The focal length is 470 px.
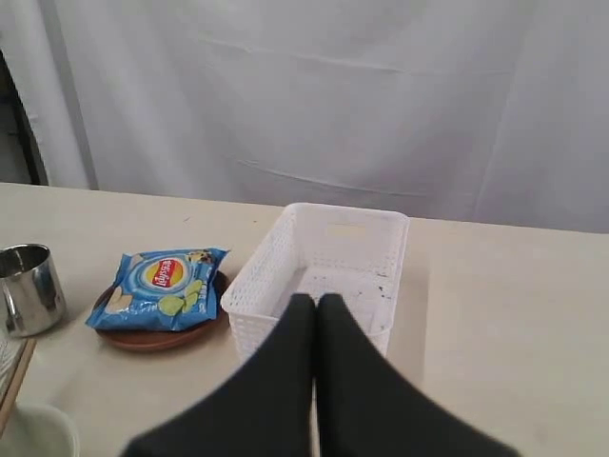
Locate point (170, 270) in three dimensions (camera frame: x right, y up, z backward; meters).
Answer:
(-0.150, -0.068, -0.533)

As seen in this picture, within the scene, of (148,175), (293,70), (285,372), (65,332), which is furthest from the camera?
(148,175)

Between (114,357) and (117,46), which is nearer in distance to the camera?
(114,357)

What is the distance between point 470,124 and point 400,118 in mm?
155

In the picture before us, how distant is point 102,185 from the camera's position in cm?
133.6

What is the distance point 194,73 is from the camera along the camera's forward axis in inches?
44.15

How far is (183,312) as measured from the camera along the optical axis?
1.603 feet

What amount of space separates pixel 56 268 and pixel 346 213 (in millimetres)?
392

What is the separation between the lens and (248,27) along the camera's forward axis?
1045 mm

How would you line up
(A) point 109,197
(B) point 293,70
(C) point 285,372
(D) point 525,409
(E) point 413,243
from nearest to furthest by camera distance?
(C) point 285,372 → (D) point 525,409 → (E) point 413,243 → (A) point 109,197 → (B) point 293,70

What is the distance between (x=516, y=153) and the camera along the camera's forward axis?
1.057 meters

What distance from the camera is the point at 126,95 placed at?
1.184m

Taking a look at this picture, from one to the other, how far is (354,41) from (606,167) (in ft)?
1.973

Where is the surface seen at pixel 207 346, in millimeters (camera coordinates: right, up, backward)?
(-99, -140, -488)

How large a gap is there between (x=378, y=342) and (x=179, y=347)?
22.4 centimetres

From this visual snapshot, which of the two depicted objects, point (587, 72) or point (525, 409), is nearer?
point (525, 409)

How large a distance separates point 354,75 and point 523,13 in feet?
1.150

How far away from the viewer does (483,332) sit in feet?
1.637

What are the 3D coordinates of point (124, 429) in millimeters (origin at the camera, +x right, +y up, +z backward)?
(-151, -185, -399)

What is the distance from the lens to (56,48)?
1.167 meters

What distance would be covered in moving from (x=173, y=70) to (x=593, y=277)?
0.957m

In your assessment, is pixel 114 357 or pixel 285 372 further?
pixel 114 357

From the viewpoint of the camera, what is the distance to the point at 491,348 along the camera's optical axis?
0.477m
